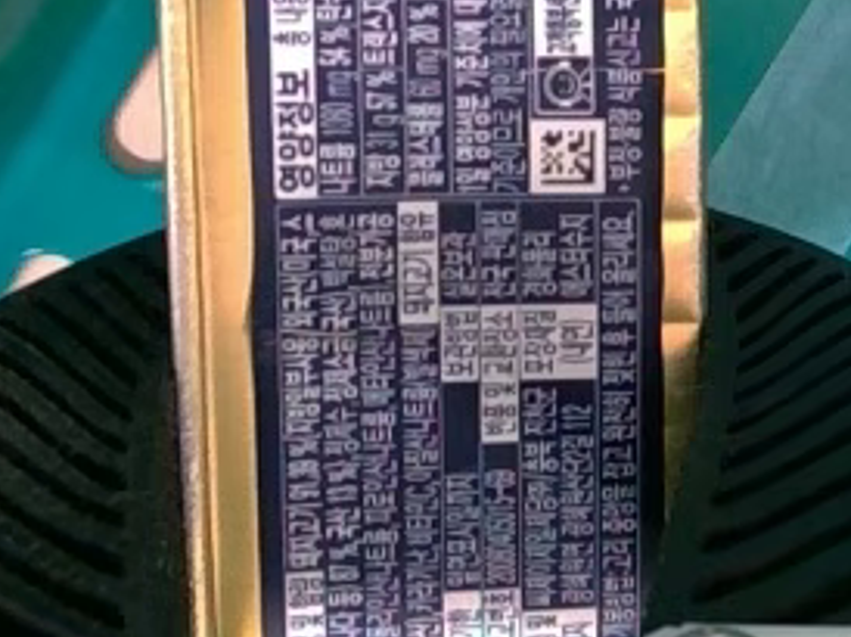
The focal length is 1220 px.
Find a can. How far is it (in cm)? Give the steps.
Pixel: (451, 557)
Edges: (168, 269), (702, 249)
Apparent span = √((702 − 168)² + (269 − 249)²) = 534 px
True span ≈ 4.7 cm
Distance from the camera = focal length × true span ÷ apparent span = 1220 × 4.7 ÷ 534 = 10.7 cm
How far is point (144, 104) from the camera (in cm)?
17.1
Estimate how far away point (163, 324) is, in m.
0.111
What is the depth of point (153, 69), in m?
0.171
